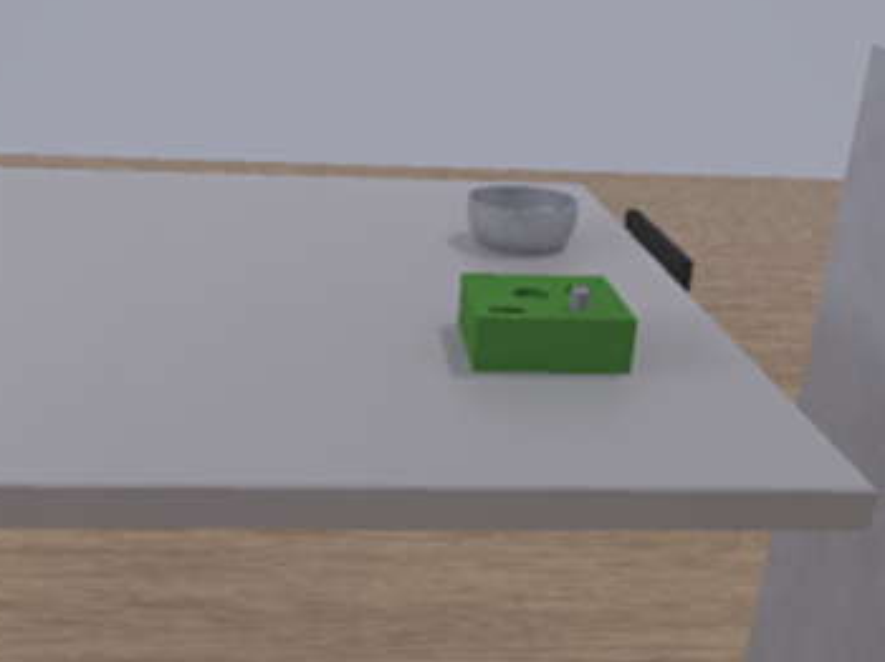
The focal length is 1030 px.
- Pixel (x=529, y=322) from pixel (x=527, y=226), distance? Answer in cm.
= 28.3
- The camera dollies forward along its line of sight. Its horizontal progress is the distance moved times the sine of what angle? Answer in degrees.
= 69
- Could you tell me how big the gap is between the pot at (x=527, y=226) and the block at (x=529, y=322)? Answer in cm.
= 17.9
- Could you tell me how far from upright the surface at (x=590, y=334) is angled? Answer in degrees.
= 0
